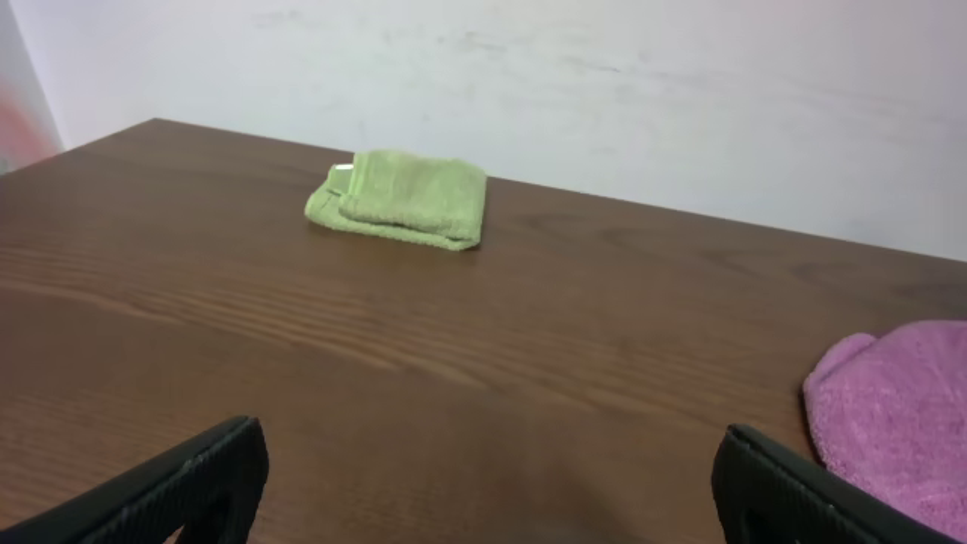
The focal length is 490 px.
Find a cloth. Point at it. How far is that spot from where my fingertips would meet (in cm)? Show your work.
Where the fingertips would meet: at (482, 446), depth ≈ 9.5 cm
Cloth: at (408, 197), depth ≈ 48.2 cm
Forward = object depth − fingertip depth = 48.2 − 9.5 = 38.7 cm
Right of the fingertips ≈ -7.7 cm
Down from the fingertips ≈ -10.7 cm
Total distance = √(forward² + right² + down²) = √(38.7² + (-7.7)² + (-10.7)²) = 40.9 cm
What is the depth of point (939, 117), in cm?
53.0
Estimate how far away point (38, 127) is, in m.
0.683
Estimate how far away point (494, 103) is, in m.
0.592
